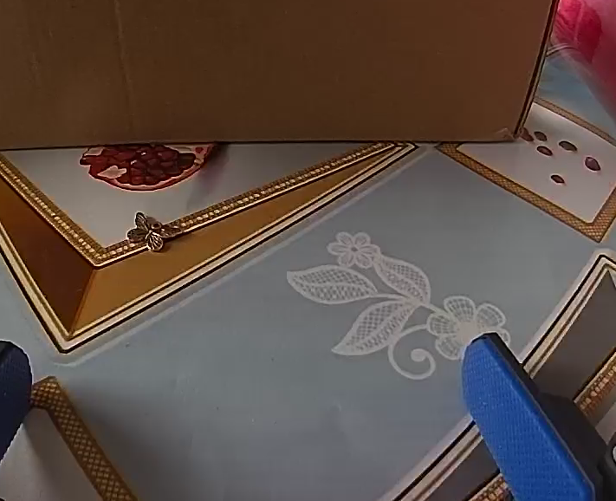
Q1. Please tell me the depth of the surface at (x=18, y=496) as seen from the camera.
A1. It's roughly 9.1 cm from the lens.

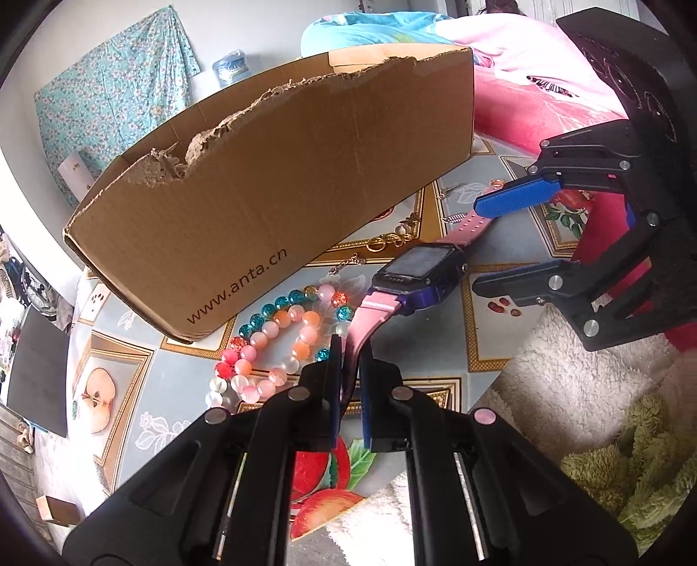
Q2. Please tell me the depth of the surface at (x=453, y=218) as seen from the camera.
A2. It's roughly 18.3 cm from the lens.

